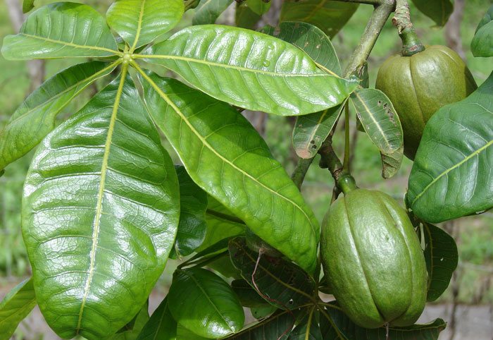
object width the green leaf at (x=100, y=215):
0.119 m
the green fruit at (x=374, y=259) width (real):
0.078 m
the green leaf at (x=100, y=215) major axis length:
0.210 m
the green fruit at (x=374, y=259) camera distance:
0.744 m
